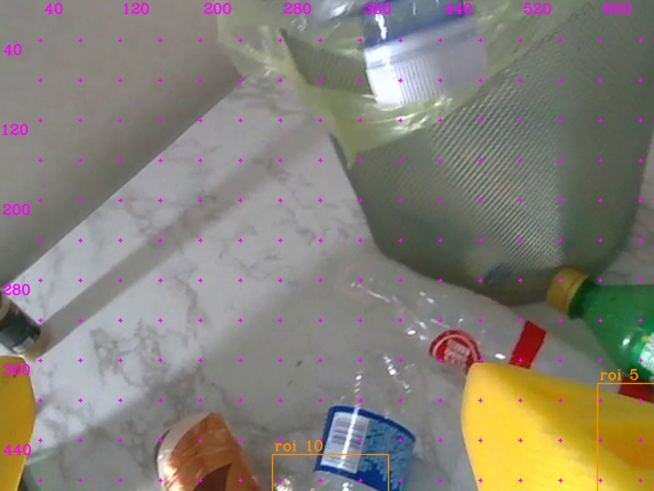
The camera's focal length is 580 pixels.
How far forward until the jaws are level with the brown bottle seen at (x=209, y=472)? 7.0 in.
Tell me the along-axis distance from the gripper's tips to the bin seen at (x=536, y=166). 9.0 in.
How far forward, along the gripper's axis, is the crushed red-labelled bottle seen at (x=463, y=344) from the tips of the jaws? 8.9 in.
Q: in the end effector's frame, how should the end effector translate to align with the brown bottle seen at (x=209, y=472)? 1.0 in to the left / 10.0 in down.
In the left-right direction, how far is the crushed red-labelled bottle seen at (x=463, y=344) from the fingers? 5.6 in to the right.
